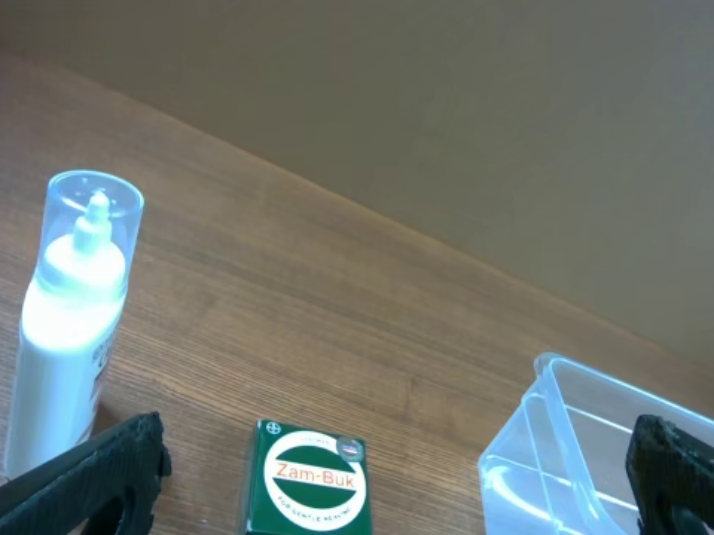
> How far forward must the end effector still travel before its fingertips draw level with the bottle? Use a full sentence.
The forward distance from the fingertips along the approach axis to the bottle is 67 millimeters.
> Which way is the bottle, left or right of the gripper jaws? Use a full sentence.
From the hand's current position, the bottle is to the left.
